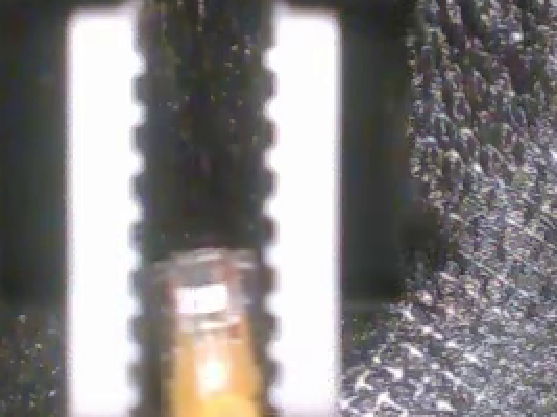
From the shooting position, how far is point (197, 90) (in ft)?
1.42

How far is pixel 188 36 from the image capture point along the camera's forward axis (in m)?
0.43

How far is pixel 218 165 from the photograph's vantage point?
0.43 m

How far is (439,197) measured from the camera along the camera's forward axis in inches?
16.91

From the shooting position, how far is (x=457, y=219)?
429 millimetres

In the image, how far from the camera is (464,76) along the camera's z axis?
0.43 m

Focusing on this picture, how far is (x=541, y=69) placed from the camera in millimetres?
427

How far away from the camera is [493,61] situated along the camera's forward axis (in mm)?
428

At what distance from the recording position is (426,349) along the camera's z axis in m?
0.43
